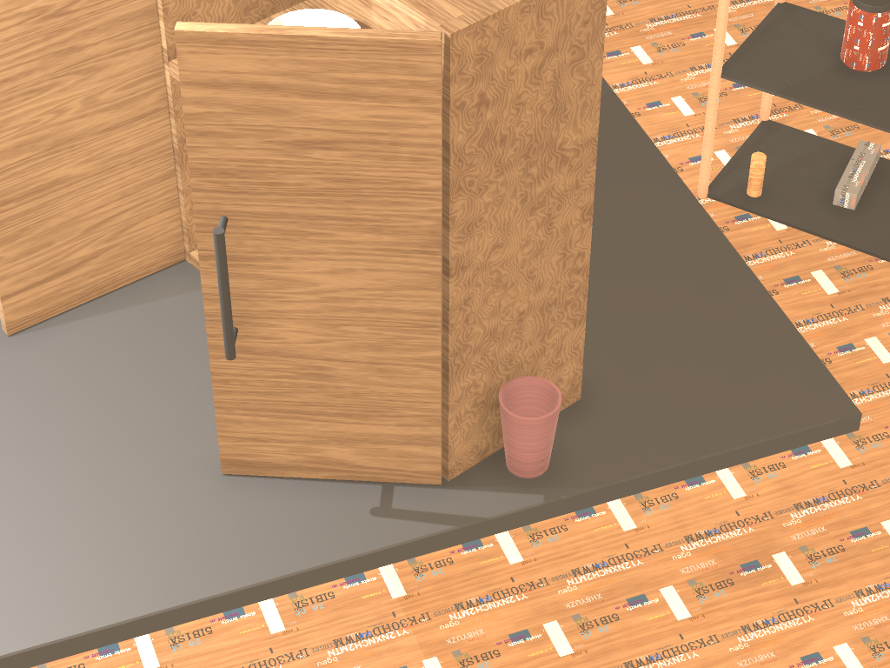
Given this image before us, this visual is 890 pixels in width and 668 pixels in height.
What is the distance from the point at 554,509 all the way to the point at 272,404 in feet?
1.074

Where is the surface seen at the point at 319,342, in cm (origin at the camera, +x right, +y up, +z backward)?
(-12.8, -0.8, -200.4)

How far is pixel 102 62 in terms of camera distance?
2.168m

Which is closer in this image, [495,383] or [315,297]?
[315,297]

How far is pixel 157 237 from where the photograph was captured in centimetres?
236.5

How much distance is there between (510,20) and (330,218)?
0.262 m

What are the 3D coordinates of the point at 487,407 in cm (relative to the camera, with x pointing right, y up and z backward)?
(4.5, -7.9, -211.4)

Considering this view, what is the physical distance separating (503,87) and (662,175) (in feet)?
2.411

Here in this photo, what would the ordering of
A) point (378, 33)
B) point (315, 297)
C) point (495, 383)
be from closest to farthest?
point (378, 33), point (315, 297), point (495, 383)

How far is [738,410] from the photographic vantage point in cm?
222.2

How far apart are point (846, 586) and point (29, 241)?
1.475 meters

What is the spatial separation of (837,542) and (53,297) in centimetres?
142.4

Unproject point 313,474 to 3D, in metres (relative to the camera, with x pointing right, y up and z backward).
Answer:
(-0.143, -0.152, -2.135)

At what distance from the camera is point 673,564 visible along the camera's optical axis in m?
3.122

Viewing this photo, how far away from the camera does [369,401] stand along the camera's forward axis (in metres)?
2.055

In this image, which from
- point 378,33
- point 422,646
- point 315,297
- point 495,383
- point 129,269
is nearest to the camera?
point 378,33

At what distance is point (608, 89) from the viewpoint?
8.815ft

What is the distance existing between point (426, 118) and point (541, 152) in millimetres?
174

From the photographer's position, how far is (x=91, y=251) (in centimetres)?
231.4

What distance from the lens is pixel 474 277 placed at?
197.4 centimetres

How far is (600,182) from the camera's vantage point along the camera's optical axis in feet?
8.311

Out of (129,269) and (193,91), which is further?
(129,269)
